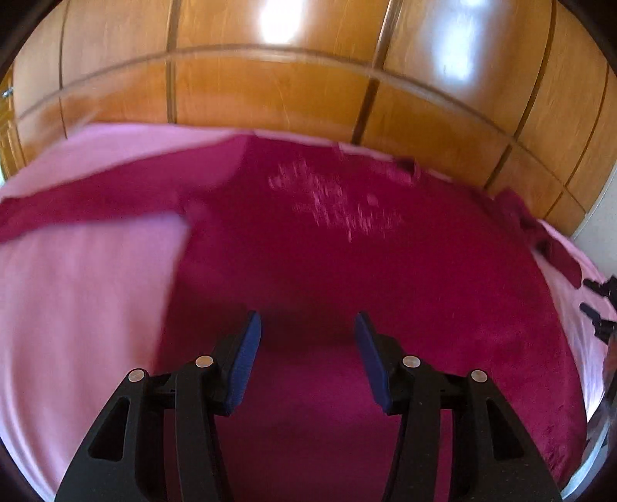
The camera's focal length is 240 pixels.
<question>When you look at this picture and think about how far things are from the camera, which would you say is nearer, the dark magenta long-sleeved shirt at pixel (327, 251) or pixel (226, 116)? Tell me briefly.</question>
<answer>Should be the dark magenta long-sleeved shirt at pixel (327, 251).</answer>
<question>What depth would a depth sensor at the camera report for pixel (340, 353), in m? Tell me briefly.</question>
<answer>Approximately 0.128 m.</answer>
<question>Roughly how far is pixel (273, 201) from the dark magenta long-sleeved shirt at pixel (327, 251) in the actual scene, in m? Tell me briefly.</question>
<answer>Somewhere around 0.065 m.</answer>
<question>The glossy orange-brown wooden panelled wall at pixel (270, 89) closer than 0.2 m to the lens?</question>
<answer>No.</answer>
